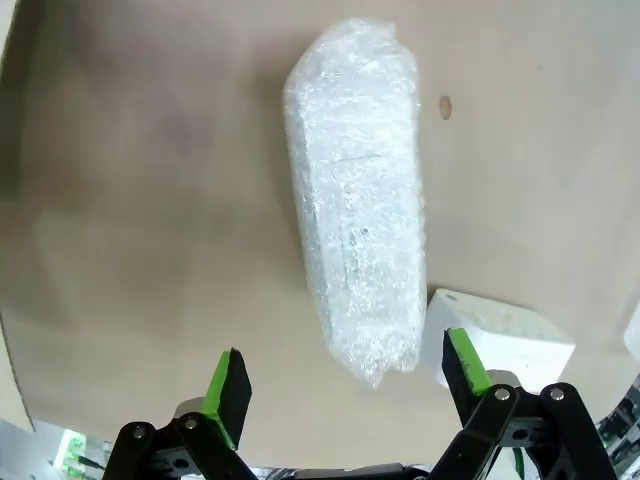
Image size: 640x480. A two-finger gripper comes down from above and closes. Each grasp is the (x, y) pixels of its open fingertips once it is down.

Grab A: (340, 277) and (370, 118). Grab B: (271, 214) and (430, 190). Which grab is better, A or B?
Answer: B

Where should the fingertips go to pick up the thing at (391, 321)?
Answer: [[285, 223], [422, 200]]

